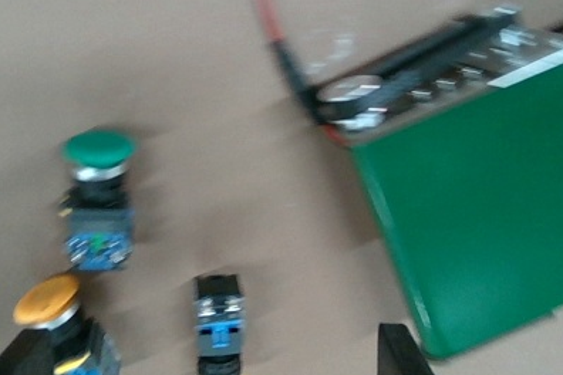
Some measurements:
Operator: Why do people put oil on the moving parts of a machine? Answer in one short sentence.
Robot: Oil reduces friction, so the parts move smoothly and wear out more slowly.
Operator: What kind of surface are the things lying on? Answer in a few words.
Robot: A plain beige-brown surface
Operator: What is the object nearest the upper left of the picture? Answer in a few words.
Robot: A push button switch
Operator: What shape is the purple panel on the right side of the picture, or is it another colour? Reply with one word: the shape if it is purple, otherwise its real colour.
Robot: Green
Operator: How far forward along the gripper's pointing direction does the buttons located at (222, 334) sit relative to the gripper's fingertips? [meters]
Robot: 0.168 metres.
